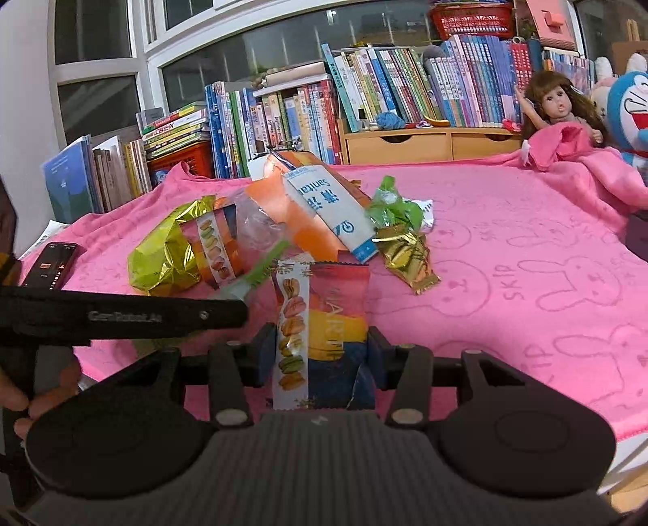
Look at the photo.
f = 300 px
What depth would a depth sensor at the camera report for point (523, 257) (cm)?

Around 23.7 centimetres

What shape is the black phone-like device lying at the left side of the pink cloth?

Rectangular

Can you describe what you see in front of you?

A black gripper faces a pile of colourful snack packets and wrappers on a pink cloth with rabbit drawings, with rows of books and toys by the windows behind.

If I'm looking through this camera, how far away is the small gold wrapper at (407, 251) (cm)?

Around 23.8 centimetres

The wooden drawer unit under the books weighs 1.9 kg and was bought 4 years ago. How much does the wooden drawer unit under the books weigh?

The wooden drawer unit weighs 1.9 kg.

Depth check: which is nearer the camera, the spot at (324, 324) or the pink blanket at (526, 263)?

The spot at (324, 324)

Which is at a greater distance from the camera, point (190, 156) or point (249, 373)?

Point (190, 156)

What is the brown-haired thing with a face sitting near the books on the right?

A doll

